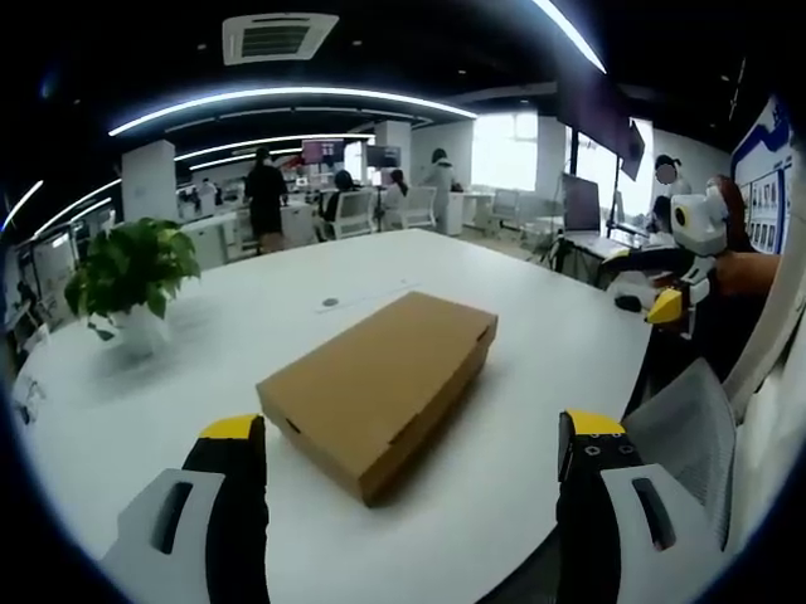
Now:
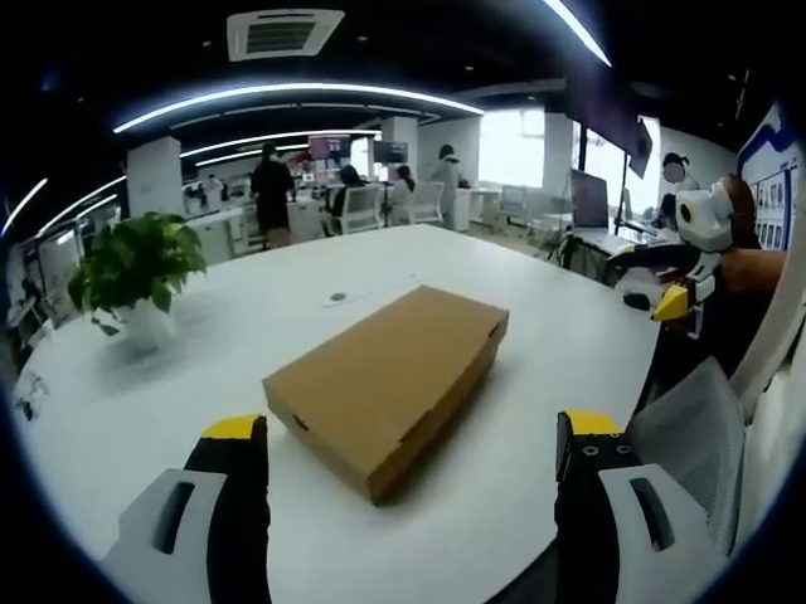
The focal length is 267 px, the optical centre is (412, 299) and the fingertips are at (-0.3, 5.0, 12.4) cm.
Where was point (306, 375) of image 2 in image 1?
[298, 380]
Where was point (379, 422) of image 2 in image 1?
[370, 425]
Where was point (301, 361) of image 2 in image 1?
[294, 367]
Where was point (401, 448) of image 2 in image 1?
[390, 451]
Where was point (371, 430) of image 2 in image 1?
[362, 434]
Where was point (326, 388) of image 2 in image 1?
[318, 392]
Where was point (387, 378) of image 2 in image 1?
[376, 382]
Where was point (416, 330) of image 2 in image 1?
[405, 335]
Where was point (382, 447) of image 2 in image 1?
[372, 449]
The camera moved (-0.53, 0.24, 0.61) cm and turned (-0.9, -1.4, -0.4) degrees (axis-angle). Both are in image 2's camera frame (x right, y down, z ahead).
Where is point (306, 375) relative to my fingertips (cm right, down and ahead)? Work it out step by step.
Same point in image 1: (298, 380)
Lens distortion: small
Without the rotation = (298, 380) rotated by (0.9, 1.4, 0.4) degrees = (306, 374)
Disparity in y = 374 - 375 = -1 px, too small to triangulate
Depth by eye: about 24.9 cm
Right of the camera: about -10.8 cm
Down from the camera: about 7.7 cm
From the fingertips = (right, down, depth) - fingertips = (-10.8, 7.7, 24.9) - (-0.3, 5.0, 12.4) = (-10.5, 2.7, 12.5) cm
Between the fingers? no
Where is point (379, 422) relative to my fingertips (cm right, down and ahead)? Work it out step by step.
Same point in image 1: (370, 425)
Lens distortion: small
Without the rotation = (370, 425) rotated by (0.9, 1.4, 0.4) degrees = (376, 419)
Disparity in x = 376 - 379 = -3 px, too small to triangulate
Depth by eye: about 20.4 cm
Right of the camera: about -2.8 cm
Down from the camera: about 10.2 cm
From the fingertips = (right, down, depth) - fingertips = (-2.8, 10.2, 20.4) - (-0.3, 5.0, 12.4) = (-2.5, 5.2, 8.0) cm
Between the fingers? no
